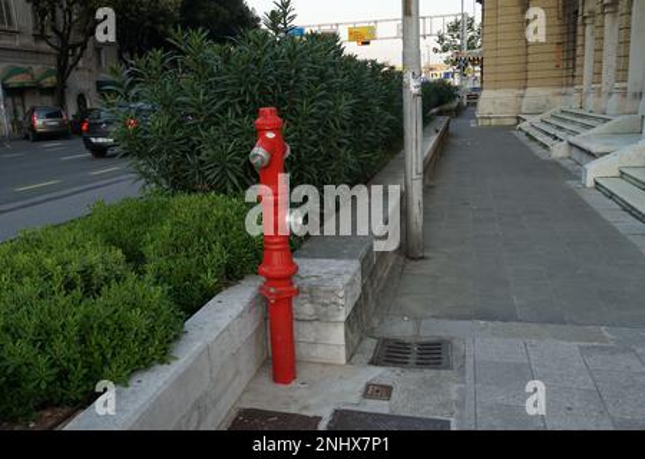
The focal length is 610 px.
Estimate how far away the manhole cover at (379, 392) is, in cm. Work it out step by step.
Endpoints: (363, 391), (392, 393)
Real size ≈ 16.5 cm
Size in pixels = √((392 − 363)² + (393 − 391)²) = 29 px
Depth = focal length × real size ÷ size in pixels = 610 × 16.5 ÷ 29 = 347.1 cm
